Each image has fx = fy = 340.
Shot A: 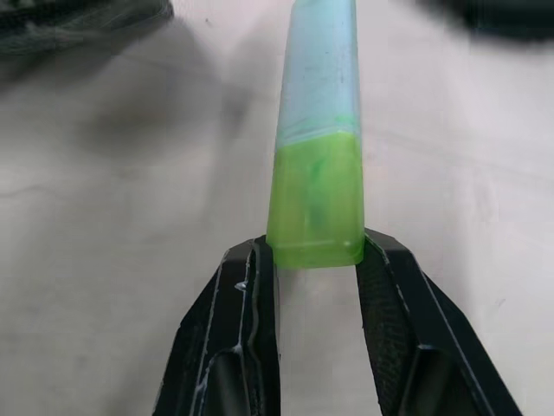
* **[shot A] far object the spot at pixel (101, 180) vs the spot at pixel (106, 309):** the spot at pixel (101, 180)
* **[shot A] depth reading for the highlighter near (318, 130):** 3.7 inches
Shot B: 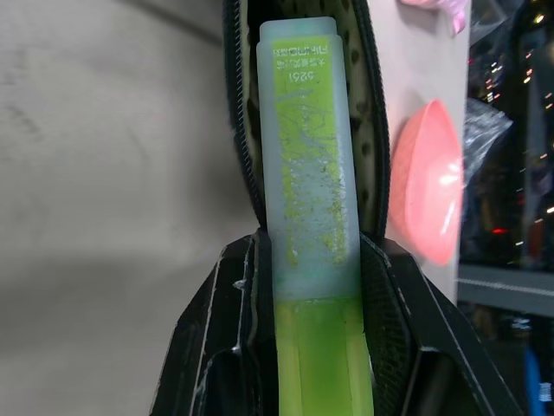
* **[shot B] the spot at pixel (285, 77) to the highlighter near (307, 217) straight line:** 1.6 inches
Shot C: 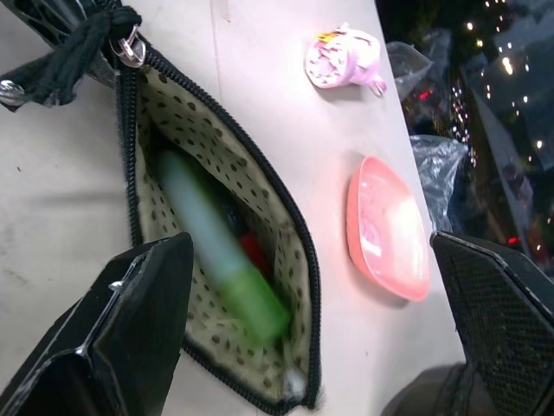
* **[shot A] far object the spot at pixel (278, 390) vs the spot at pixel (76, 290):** the spot at pixel (76, 290)
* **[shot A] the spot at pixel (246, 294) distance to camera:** 2.6 inches
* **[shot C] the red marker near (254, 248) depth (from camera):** 7.5 inches
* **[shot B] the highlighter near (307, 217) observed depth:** 3.6 inches
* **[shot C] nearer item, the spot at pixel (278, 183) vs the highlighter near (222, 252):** the spot at pixel (278, 183)
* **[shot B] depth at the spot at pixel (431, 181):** 13.7 inches
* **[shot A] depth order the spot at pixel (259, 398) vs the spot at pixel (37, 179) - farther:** the spot at pixel (37, 179)
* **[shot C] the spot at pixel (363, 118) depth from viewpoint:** 17.6 inches
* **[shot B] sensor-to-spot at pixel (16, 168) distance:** 4.1 inches
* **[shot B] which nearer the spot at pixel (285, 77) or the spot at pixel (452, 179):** the spot at pixel (285, 77)
